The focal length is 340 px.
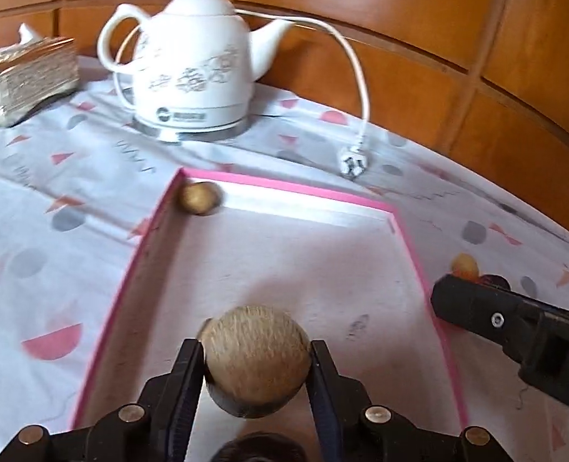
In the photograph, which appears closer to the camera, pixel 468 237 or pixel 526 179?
pixel 468 237

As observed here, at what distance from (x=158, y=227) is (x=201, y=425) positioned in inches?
5.34

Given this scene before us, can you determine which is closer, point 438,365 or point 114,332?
point 114,332

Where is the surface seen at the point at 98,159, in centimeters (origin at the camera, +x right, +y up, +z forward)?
(-18.8, 7.7, 30.6)

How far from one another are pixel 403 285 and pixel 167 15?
362 mm

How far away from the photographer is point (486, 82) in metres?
0.39

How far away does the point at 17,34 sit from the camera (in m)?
0.52

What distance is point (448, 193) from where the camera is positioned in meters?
0.42

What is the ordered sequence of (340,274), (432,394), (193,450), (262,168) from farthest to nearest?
(262,168) > (340,274) > (432,394) > (193,450)

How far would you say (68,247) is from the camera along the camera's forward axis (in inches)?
8.38

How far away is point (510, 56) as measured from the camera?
0.35 meters

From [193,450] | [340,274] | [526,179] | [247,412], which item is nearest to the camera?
[247,412]

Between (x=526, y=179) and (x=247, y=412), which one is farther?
(x=526, y=179)

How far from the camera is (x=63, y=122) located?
0.36 m

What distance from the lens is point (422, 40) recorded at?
0.39m

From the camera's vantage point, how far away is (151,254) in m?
0.21

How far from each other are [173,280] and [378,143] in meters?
0.35

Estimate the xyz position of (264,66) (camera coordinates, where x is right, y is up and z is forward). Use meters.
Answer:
(-0.020, 0.199, 0.377)

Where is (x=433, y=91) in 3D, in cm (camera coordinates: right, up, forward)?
(21.6, 20.1, 42.6)

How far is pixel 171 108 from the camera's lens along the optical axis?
347 millimetres

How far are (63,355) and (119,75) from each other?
1.440 feet

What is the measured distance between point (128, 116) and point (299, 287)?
0.34 meters

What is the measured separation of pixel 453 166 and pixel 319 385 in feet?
1.49
